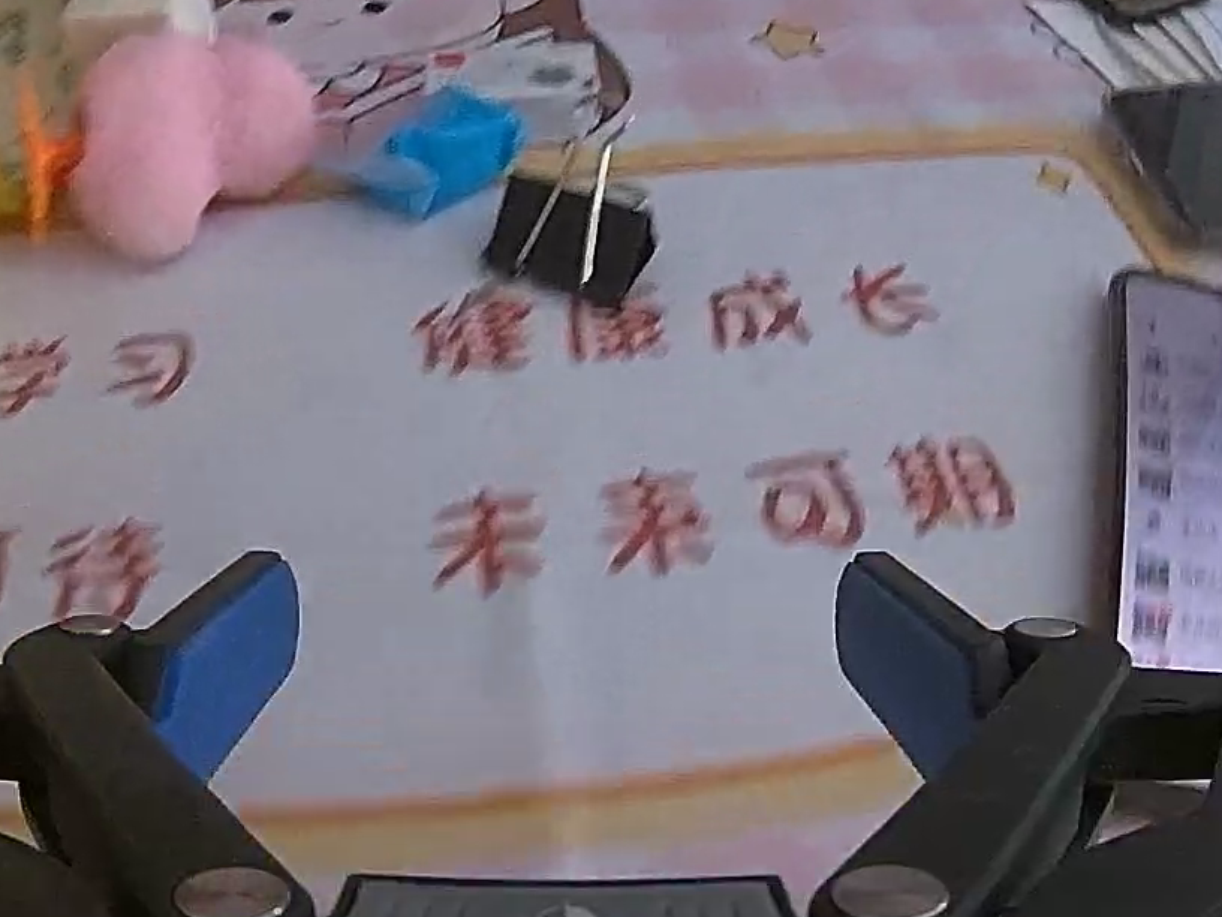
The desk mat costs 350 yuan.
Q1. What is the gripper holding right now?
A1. Nothing, its jaws are open.

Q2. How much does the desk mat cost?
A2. 350 yuan

Q3. Would you mind estimating how wide the blue packet seen at (442,153) is?
A3. 2.8 centimetres

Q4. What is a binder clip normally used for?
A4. It is used to hold sheets of paper together.

Q5. Whats the length of the blue packet seen at (442,153)
A5. 4.7 centimetres

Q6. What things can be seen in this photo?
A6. A pink fluffy object, a crumpled blue item, a clip, a lit screen and a mat with red Chinese writing are in view.

Q7. Give me the direct distance from the object seen at (141,6) to the black binder clip seen at (569,229).
A7. 15.1 centimetres

